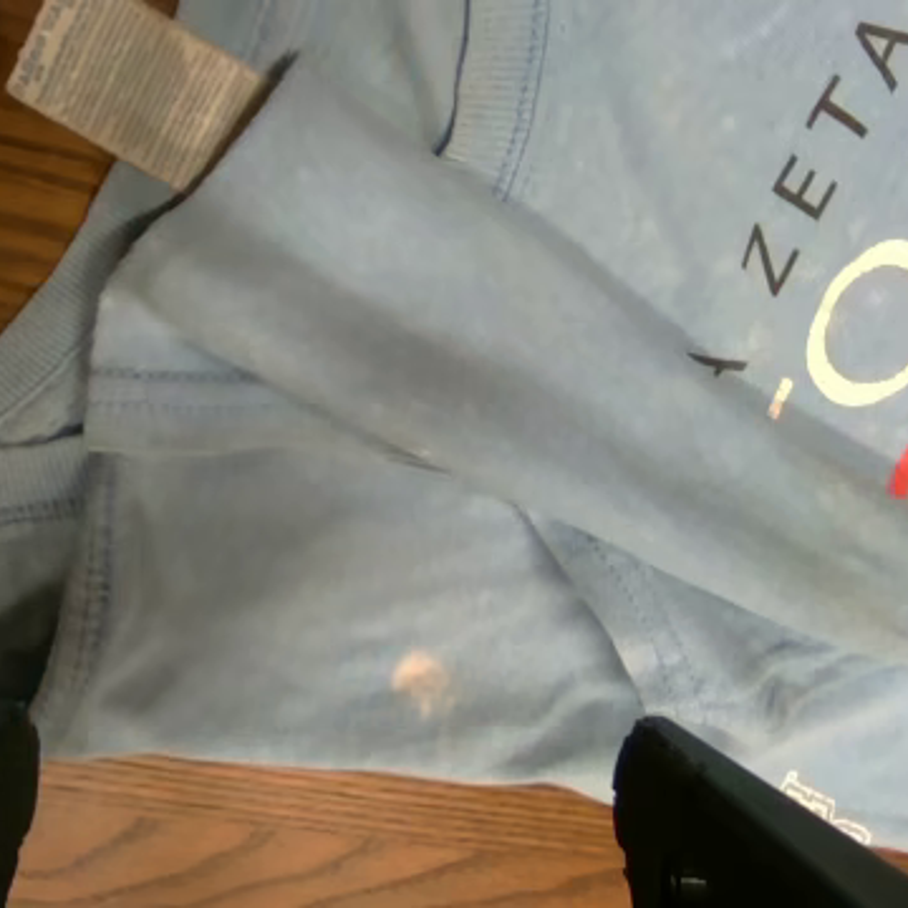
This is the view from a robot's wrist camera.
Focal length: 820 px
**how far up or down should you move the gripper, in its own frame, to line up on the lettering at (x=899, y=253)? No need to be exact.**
3 centimetres up

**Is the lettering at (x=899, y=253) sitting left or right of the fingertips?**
Right

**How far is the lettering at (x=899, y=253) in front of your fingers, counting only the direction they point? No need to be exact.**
12 centimetres

